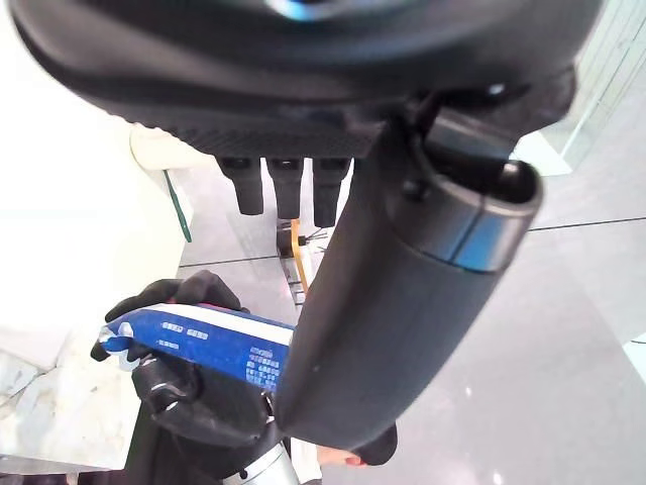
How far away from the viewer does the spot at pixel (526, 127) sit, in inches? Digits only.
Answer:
2.0
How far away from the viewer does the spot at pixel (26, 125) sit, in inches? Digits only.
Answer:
13.7
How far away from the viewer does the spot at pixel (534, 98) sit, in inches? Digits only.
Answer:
1.9
